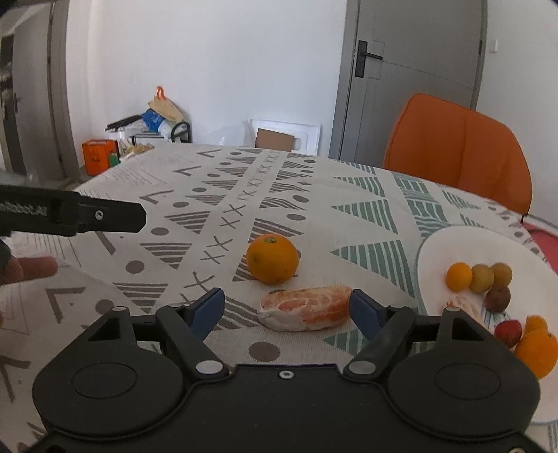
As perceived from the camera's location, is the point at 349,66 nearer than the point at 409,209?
No

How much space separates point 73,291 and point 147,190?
0.177m

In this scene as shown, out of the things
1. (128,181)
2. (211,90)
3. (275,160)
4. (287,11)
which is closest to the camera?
(128,181)

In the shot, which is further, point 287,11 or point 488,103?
point 287,11

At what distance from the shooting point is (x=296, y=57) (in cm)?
130.4

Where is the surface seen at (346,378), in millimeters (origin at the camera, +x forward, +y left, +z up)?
(53, -14, -35)

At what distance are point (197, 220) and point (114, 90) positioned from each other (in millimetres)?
2231

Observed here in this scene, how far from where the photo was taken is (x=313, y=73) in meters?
1.342

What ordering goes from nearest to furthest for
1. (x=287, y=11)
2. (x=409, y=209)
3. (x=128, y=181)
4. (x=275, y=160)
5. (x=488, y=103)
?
(x=409, y=209), (x=128, y=181), (x=275, y=160), (x=488, y=103), (x=287, y=11)

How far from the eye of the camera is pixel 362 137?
1477 mm

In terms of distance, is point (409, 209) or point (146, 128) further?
point (146, 128)

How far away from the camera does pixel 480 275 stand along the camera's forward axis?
0.574 ft

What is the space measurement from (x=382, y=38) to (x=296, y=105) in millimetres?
686

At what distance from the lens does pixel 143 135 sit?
1608mm

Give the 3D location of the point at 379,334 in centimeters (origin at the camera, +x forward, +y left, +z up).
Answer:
(7.3, -2.9, -3.2)

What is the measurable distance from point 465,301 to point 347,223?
14.2 centimetres

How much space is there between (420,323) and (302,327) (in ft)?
0.284

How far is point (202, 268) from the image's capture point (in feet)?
0.658

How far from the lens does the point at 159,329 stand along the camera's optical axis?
0.078 metres

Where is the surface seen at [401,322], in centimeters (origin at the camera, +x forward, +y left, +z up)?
(8.0, -3.9, -3.1)

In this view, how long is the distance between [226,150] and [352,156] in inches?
50.08

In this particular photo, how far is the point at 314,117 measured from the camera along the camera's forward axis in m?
1.490

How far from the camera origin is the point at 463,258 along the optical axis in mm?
199
